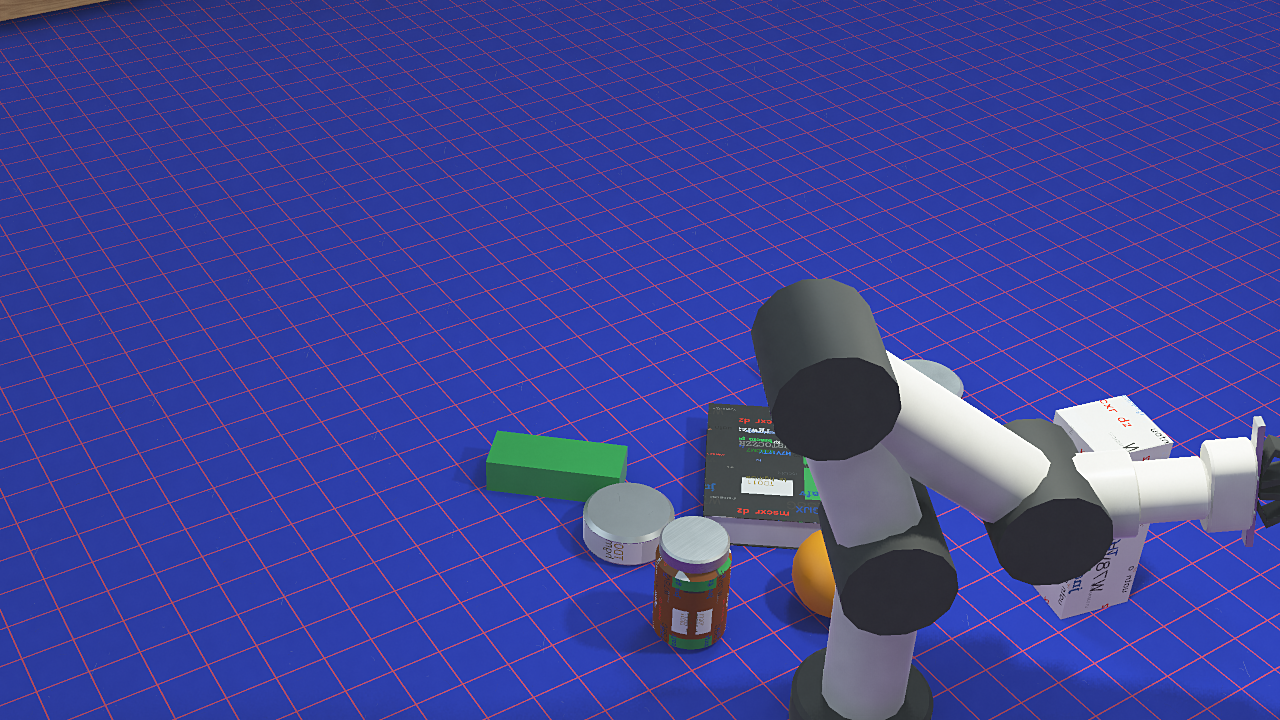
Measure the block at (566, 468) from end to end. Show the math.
Actual span ≈ 13.4 cm
Edge pixels: (487, 459), (625, 476)
Span in the image = √((625 − 487)² + (476 − 459)²) = 139 px
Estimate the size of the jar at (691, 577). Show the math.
Actual span ≈ 11.6 cm
Edge pixels: (688, 648), (695, 516)
Span in the image = √((695 − 688)² + (648 − 516)²) = 132 px
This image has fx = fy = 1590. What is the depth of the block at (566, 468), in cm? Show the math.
Distance = focal length × actual span / span in the image = 1590 × 13.4 / 139 = 153.3 cm
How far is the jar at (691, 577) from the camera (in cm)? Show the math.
Distance = focal length × actual span / span in the image = 1590 × 11.6 / 132 = 139.7 cm
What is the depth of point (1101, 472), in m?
1.20
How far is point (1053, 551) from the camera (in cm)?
120.0
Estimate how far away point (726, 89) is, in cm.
228.4
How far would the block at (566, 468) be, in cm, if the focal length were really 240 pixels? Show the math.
Distance = focal length × actual span / span in the image = 240 × 13.4 / 139 = 23.1 cm
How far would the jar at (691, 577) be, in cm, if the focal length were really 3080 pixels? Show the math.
Distance = focal length × actual span / span in the image = 3080 × 11.6 / 132 = 270.7 cm
